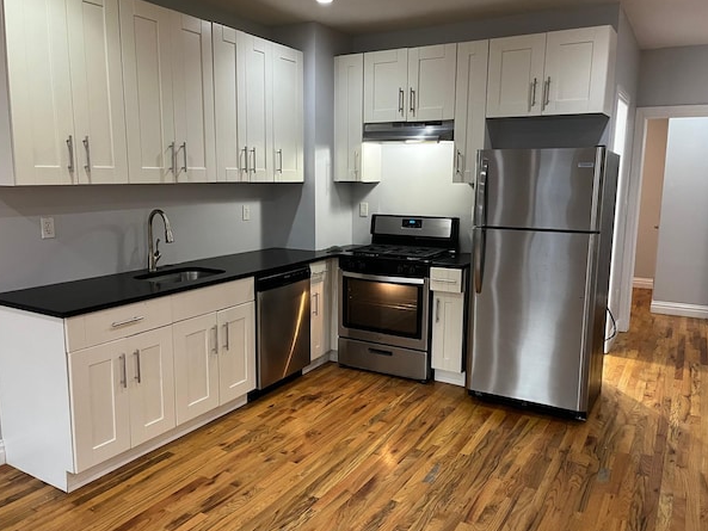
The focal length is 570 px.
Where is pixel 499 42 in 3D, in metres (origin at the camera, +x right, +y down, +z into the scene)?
(0.97, -1.49, 3.81)

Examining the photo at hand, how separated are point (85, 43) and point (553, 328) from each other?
2992mm

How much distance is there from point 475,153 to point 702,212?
3473 mm

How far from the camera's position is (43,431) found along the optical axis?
2.69 m

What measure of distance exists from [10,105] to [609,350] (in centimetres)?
470

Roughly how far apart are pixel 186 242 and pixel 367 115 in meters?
1.66

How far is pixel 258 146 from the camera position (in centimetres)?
391

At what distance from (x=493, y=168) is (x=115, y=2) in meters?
2.28

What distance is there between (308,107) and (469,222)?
4.98 ft

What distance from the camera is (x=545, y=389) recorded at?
11.6 ft

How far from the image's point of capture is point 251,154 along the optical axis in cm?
386

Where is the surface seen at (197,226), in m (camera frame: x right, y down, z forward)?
(-1.07, -0.27, 3.90)

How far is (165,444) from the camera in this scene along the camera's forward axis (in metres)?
3.14

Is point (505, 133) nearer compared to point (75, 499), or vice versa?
point (75, 499)

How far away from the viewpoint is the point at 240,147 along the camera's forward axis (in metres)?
3.77

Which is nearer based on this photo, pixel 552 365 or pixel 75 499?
pixel 75 499

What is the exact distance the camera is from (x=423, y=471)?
9.54 ft

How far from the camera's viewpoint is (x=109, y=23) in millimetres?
2852

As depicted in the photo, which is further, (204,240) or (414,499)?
(204,240)

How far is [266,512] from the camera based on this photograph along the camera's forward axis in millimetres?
2546

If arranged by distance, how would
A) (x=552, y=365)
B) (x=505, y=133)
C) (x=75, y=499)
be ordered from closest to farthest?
(x=75, y=499), (x=552, y=365), (x=505, y=133)

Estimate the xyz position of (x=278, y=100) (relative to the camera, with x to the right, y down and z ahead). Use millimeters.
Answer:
(-535, -1172, 4041)

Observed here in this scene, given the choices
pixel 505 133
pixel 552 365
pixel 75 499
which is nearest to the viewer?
pixel 75 499
